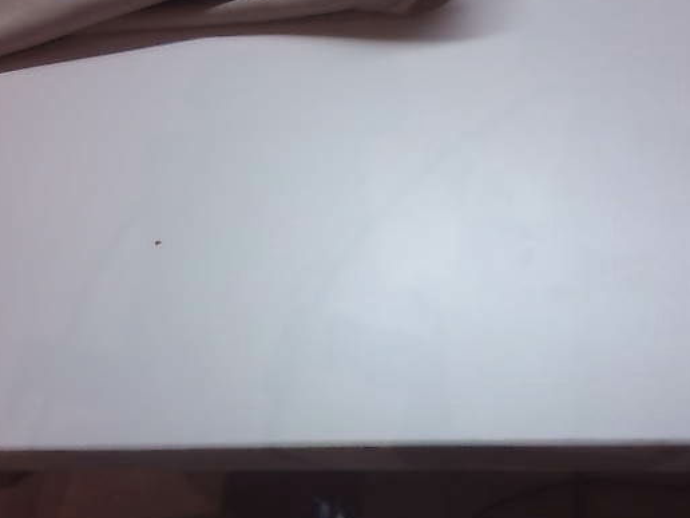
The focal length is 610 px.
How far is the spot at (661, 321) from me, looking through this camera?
149 mm
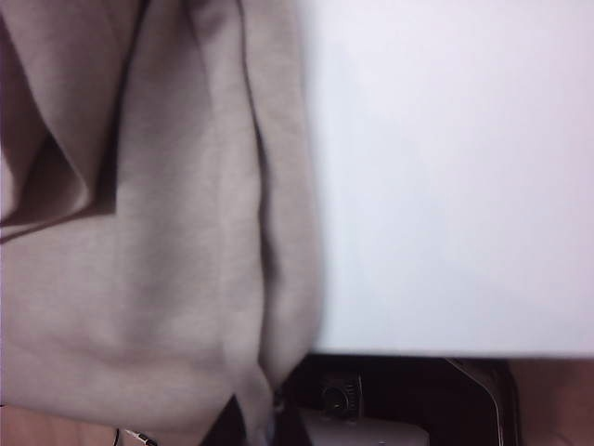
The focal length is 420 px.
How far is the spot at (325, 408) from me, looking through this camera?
752 mm
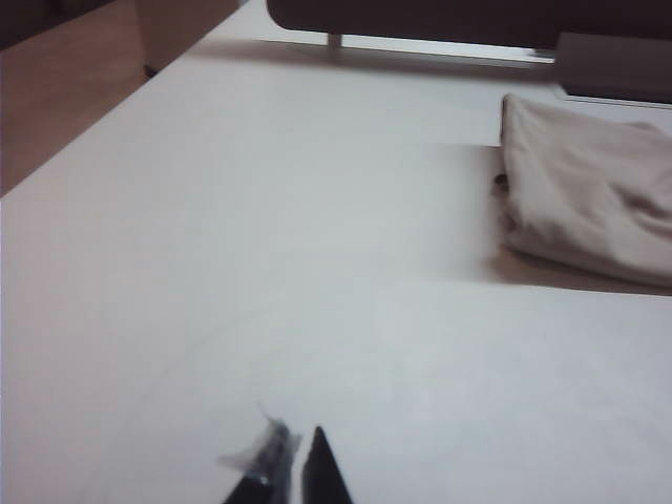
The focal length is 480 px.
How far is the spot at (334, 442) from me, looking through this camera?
220 mm
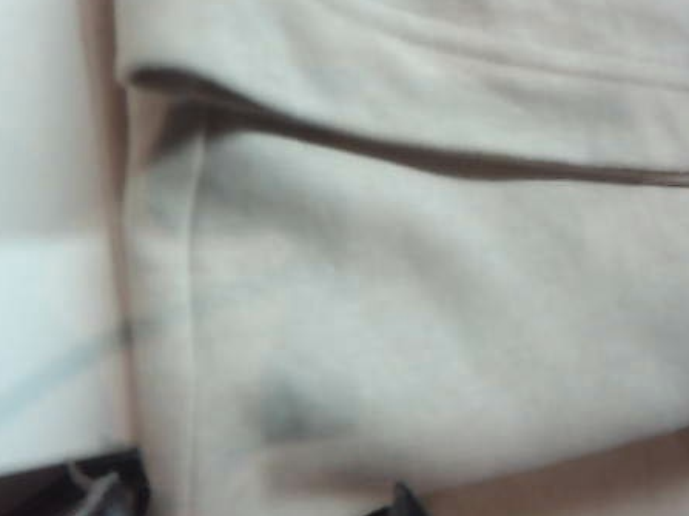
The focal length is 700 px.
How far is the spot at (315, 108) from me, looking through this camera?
128 mm
